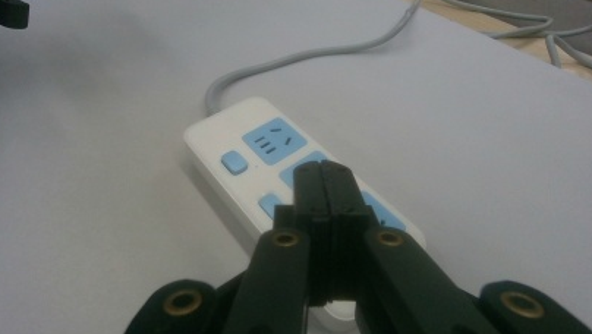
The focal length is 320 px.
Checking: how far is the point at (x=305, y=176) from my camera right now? 107 millimetres
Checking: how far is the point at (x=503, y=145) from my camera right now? 262 millimetres
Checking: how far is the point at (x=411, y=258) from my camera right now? 66 millimetres
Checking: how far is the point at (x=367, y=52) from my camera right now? 341 millimetres
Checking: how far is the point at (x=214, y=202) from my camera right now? 223 millimetres
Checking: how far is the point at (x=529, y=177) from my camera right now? 242 millimetres
